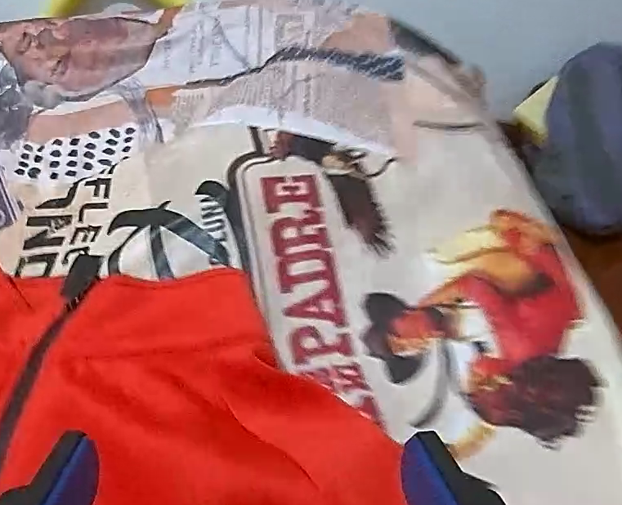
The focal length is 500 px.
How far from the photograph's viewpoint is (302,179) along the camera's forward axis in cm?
32.8

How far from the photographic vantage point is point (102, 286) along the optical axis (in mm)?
245

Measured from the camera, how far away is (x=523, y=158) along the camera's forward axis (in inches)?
48.94

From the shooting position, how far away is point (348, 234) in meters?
0.32

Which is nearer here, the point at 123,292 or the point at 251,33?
the point at 123,292

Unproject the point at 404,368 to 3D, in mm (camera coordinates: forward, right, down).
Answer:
(283, 56, 66)

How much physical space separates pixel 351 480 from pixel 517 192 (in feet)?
0.90

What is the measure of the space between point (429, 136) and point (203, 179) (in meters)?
0.18

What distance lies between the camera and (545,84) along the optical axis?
1.14 metres

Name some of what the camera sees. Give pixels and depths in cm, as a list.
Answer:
- red jacket [180,427]: 18.4 cm
- newspaper-print bedspread [196,60]: 43.5 cm
- blue bag [597,158]: 102.0 cm

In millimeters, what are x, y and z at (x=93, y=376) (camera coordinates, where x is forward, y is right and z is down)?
(200, -95, 53)

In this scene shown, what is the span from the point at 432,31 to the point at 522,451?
111.3cm

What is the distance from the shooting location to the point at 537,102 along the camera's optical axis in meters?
1.12

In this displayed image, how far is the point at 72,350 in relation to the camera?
0.21 meters

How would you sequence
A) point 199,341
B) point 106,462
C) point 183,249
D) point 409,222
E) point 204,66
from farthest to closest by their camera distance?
point 204,66 → point 409,222 → point 183,249 → point 199,341 → point 106,462

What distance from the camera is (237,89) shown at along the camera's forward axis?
0.39m

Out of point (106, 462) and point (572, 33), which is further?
point (572, 33)

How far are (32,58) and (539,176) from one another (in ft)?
3.59
